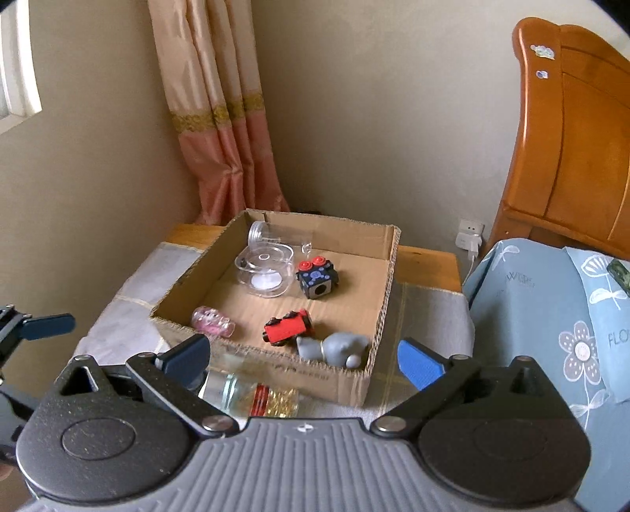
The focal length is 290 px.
Input: Is there a curtain in this image? (Y/N)
Output: Y
Input: At which pixel can you see the cube toy, and how far away, in cm? If something is missing from the image, reply "unknown".
Output: x=317, y=278, 39.0 cm
Input: what is distance between the spot at x=125, y=99 and the spot at x=348, y=52
Answer in a sentence.
Output: The Euclidean distance from the spot at x=125, y=99 to the spot at x=348, y=52 measures 62.4 cm.
Input: Measure how far the spot at x=115, y=152 and the spot at x=178, y=112 are from each other. Answer in a sentence.
Output: The straight-line distance between the spot at x=115, y=152 and the spot at x=178, y=112 is 18.7 cm.
Input: Is it the case that the spot at x=299, y=293 is closer to the camera than the small bottle at x=212, y=321? (Y/N)
If something is missing from the image, reply "unknown".
Output: N
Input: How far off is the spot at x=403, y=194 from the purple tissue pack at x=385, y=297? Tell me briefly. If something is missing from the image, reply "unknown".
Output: unknown
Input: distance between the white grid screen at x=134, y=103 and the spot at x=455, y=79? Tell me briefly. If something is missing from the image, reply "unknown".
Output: unknown
